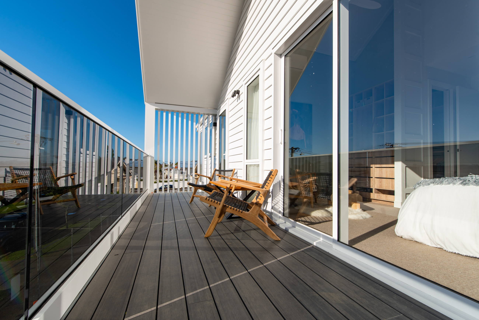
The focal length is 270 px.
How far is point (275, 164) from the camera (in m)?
3.417
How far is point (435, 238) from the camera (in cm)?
173.8
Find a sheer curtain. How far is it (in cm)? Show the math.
Location: (253, 120)
Edge pixels: (252, 158), (256, 77)
Span in pixels = sqrt((256 - 252)**2 + (158 - 77)**2) = 81 px
Real span ~ 133.7 cm
Depth = focal length * real span / span in pixels = 270 * 133.7 / 81 = 445.7 cm
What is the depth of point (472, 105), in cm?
154.1
